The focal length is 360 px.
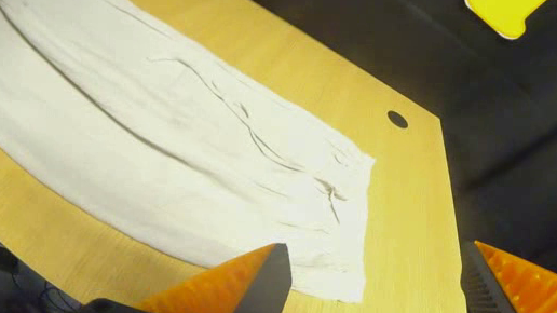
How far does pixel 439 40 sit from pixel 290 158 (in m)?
0.477

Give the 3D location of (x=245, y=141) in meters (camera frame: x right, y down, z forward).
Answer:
(-0.045, -0.021, 0.474)

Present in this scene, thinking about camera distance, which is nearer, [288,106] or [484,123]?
[288,106]

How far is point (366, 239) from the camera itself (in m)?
0.432

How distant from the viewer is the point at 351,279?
37.5 centimetres

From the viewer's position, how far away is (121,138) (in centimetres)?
37.7

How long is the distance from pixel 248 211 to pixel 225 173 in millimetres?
59

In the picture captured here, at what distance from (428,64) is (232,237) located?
640 millimetres

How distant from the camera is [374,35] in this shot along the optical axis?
28.91 inches

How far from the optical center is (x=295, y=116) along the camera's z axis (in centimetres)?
55.5

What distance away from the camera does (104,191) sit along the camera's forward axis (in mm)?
327

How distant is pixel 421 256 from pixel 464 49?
0.530 metres

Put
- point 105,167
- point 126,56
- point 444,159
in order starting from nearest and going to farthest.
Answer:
point 105,167, point 126,56, point 444,159

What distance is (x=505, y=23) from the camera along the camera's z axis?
55.4 centimetres

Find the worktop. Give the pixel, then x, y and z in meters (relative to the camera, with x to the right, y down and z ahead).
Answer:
(407, 308), at (0.140, 0.218, 0.370)

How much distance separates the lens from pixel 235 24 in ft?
2.315

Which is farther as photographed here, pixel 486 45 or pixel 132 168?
pixel 486 45

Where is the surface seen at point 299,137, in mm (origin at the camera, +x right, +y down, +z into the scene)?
(32, -32, 523)
